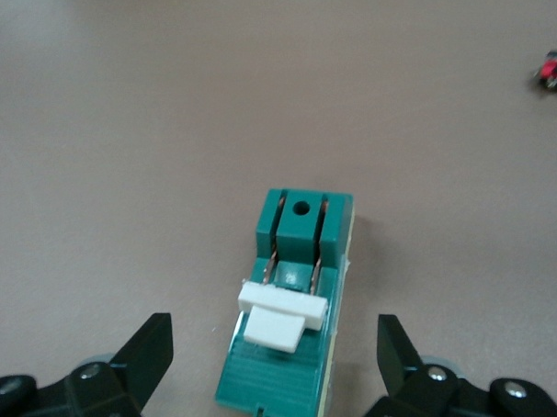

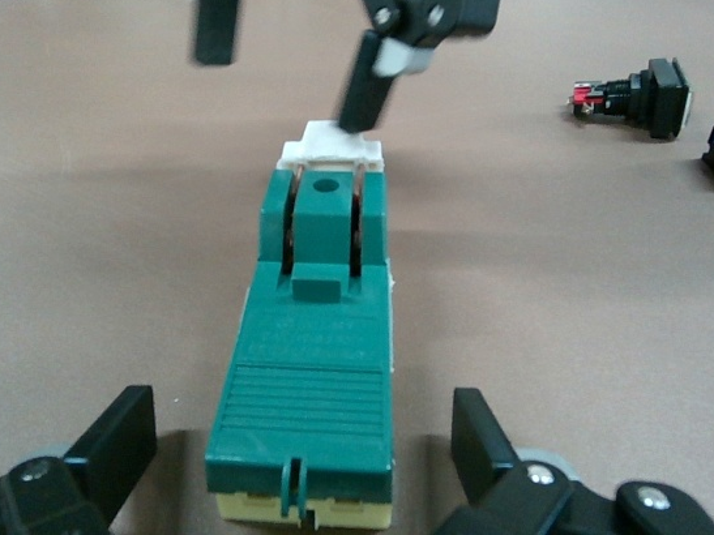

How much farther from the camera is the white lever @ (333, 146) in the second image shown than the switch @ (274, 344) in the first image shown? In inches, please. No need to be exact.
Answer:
2
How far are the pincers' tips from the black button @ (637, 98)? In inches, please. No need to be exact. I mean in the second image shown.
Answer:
11
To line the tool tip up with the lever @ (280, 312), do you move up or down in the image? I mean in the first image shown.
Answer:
up
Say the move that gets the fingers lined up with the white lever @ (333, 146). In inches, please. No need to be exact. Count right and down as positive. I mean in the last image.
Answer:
[0, -4]
